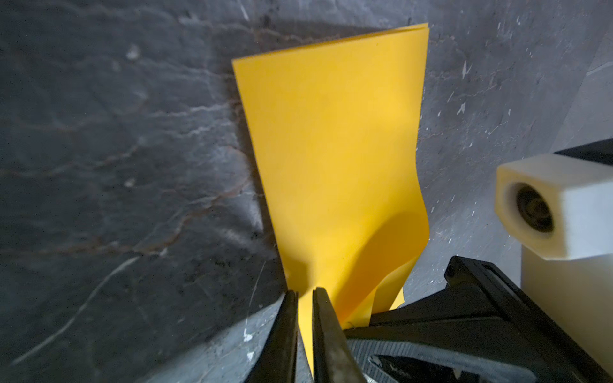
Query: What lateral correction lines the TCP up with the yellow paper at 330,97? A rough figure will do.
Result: 1 cm to the right
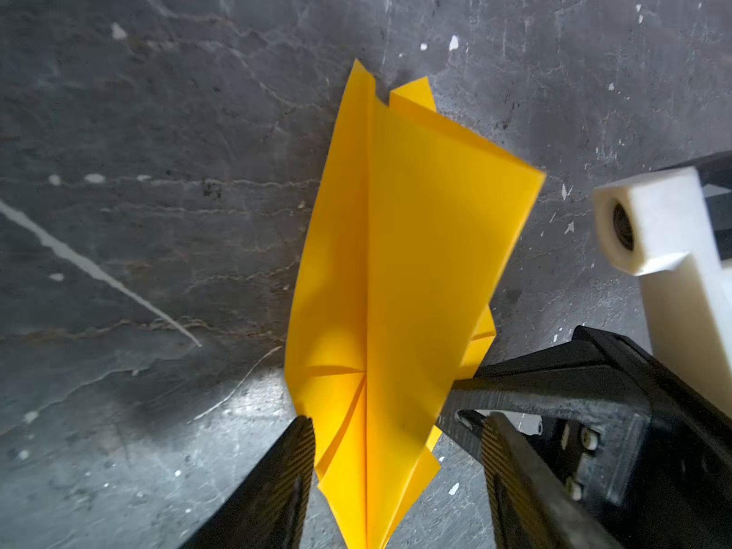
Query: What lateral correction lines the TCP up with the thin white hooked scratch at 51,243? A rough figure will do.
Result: 9 cm to the left
